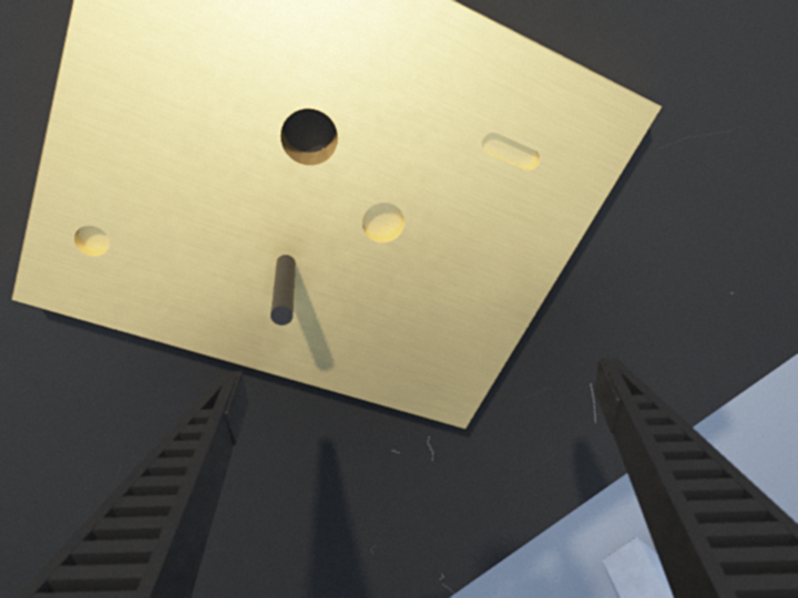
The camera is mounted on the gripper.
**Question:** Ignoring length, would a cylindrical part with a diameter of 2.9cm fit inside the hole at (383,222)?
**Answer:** No.

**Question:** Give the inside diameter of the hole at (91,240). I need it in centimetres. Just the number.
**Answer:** 1.2

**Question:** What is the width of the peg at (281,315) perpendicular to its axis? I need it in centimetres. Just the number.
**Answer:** 0.7

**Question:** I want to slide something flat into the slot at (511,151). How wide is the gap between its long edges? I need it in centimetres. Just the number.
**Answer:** 0.8

